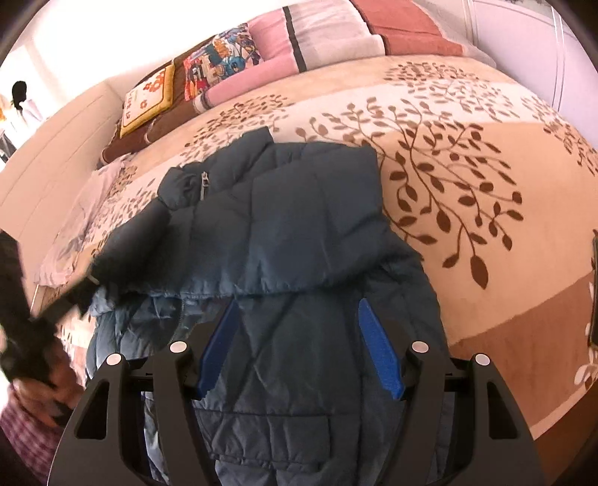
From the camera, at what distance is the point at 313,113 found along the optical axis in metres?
0.44

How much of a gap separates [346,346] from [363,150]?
0.24 meters

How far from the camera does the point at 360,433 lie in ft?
0.43

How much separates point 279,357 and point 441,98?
22.28 inches

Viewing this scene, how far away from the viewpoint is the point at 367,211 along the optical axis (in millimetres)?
215

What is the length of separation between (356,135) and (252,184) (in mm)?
198

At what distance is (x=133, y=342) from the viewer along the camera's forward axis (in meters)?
0.23

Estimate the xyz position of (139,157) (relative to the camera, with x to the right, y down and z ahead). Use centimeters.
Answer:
(-68.4, -38.1, 79.0)

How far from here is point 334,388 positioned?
0.15 m

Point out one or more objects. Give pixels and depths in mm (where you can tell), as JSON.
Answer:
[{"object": "jacket", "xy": [299, 224], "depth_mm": 233}, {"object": "plaid sleeve", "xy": [26, 423]}, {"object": "white cloth", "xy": [75, 232]}, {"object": "bed cover", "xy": [467, 187], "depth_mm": 234}]

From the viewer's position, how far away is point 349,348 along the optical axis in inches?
6.67

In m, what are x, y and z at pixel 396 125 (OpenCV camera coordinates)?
(0.175, -0.210, 0.340)

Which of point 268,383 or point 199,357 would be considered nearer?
point 199,357

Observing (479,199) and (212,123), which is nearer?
(479,199)

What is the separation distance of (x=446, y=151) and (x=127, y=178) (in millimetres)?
1006

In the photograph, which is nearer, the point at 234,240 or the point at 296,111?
the point at 234,240

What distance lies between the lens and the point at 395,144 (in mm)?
314

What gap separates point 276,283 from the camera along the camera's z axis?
0.704 ft
